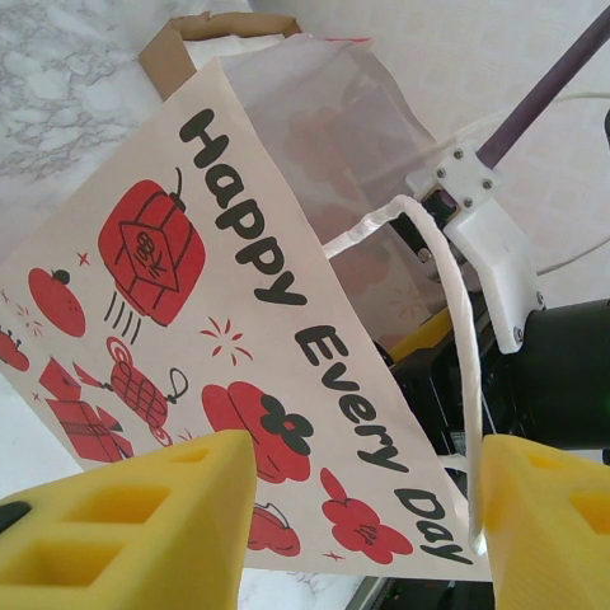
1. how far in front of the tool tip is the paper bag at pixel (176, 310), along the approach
Around 3.9 in
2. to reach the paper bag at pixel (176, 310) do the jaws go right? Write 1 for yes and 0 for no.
0
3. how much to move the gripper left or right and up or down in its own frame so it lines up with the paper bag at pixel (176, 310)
3.0 in left; 1.0 in down
